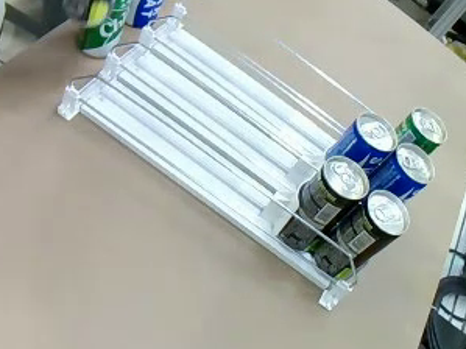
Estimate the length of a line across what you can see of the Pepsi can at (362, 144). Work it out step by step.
True size ≈ 5.1 cm
Edges: (346, 130), (383, 161)
Size in the image = √((383 - 346)² + (161 - 130)²) = 48 px
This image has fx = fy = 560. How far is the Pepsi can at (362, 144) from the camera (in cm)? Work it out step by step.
Distance from the camera = focal length · true size / size in the image = 560 · 5.1 / 48 = 59.5 cm
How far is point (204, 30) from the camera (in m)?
0.758
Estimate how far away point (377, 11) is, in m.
0.997
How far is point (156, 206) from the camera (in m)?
0.593
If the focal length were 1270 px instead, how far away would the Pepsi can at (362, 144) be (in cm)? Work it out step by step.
Distance from the camera = focal length · true size / size in the image = 1270 · 5.1 / 48 = 134.9 cm
